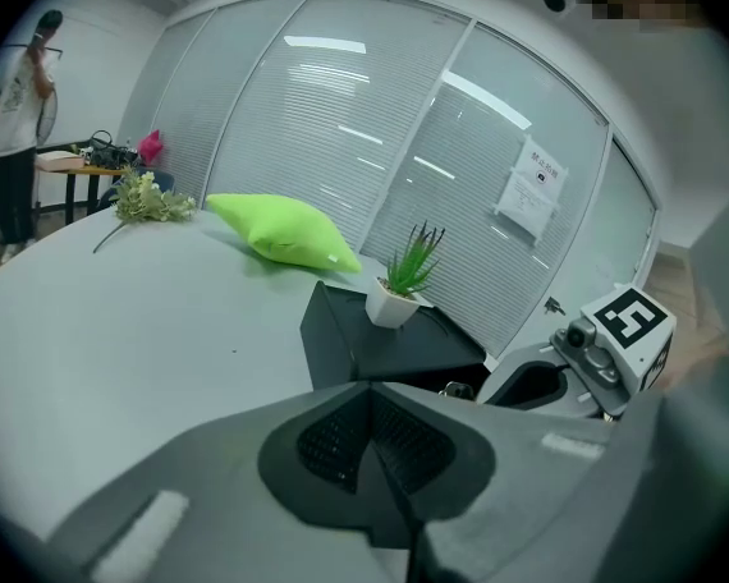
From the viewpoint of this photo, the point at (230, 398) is 13.5 cm away.
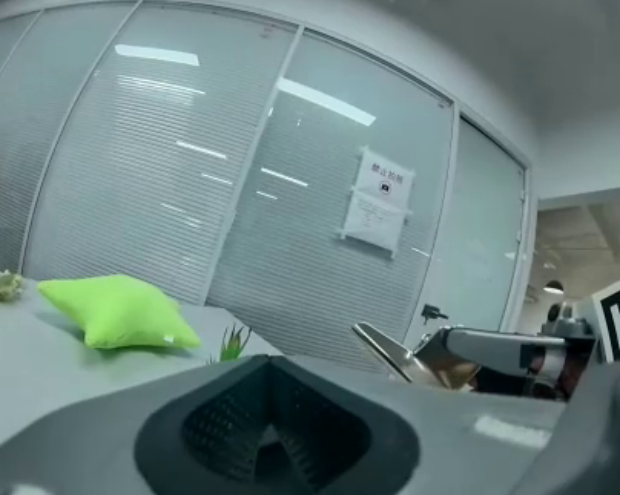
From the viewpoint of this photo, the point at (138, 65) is 80.9 cm away.
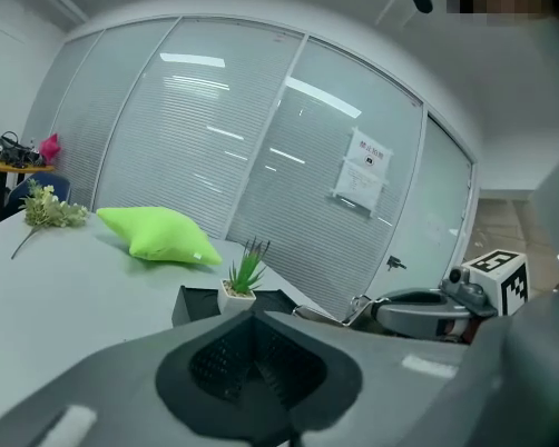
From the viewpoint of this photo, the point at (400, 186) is 107.6 cm away.
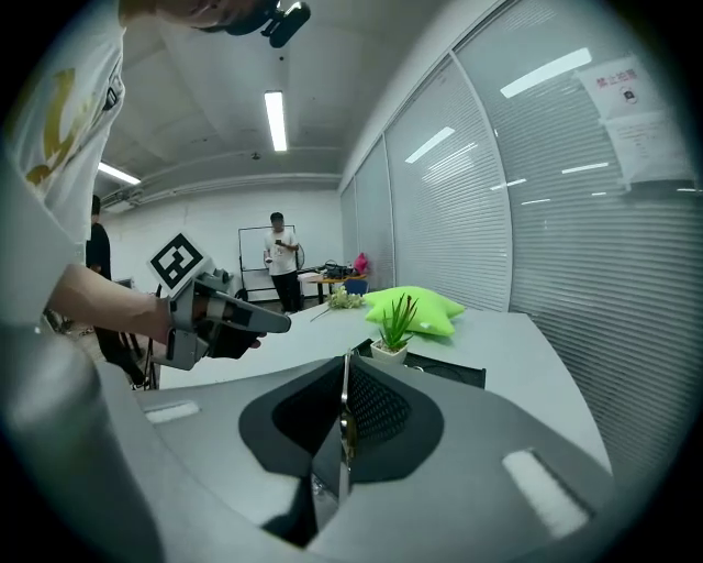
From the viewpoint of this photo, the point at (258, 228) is 312.5 cm away.
